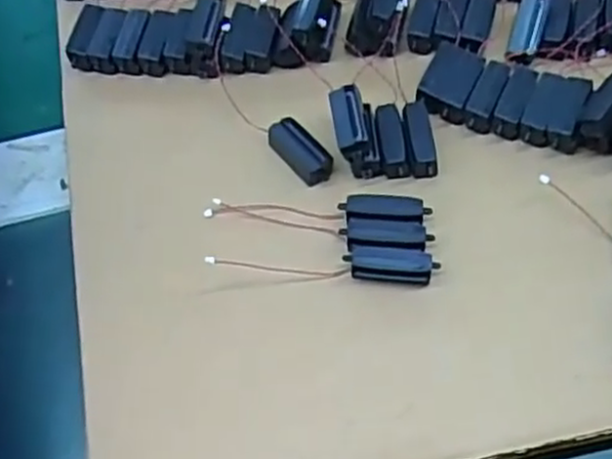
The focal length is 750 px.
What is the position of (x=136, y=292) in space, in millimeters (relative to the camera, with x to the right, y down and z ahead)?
(-60, 22, 265)

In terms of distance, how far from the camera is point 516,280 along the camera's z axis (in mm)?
256

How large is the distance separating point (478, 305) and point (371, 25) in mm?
120

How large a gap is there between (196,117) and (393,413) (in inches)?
5.44

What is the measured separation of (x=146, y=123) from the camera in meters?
0.298

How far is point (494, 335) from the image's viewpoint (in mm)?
247

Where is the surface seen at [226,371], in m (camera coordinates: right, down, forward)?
(-0.026, 0.047, 0.249)

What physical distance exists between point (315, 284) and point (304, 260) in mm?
11

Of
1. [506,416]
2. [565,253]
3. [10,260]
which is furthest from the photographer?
[10,260]

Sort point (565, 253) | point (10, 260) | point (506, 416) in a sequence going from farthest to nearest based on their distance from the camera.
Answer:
point (10, 260)
point (565, 253)
point (506, 416)

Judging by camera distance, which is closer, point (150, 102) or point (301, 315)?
point (301, 315)

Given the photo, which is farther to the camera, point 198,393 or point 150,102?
point 150,102

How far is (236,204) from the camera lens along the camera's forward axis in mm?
277

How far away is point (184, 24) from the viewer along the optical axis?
30.7 centimetres

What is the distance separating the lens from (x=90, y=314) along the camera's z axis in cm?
26.2

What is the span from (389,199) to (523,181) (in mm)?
53

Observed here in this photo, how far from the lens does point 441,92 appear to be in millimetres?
284

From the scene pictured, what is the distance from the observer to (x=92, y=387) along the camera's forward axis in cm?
25.0

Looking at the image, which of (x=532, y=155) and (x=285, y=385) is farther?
(x=532, y=155)

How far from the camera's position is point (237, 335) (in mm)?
254

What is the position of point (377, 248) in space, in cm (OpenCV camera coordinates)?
(2.4, 0.7, 25.7)

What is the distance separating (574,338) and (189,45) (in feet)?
0.595
